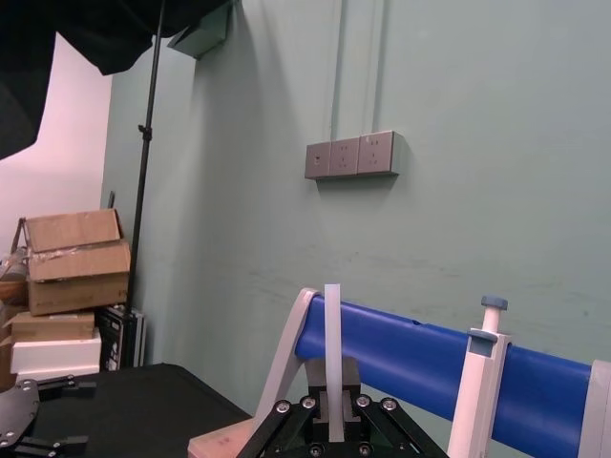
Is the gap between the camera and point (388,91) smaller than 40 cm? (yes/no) no
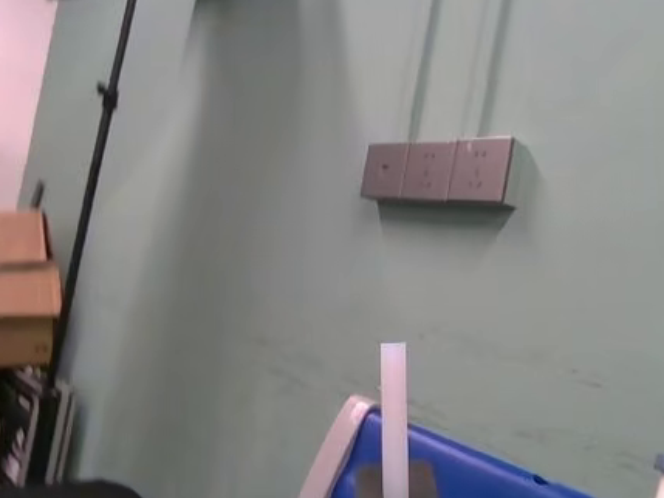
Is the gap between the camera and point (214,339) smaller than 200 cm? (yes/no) yes
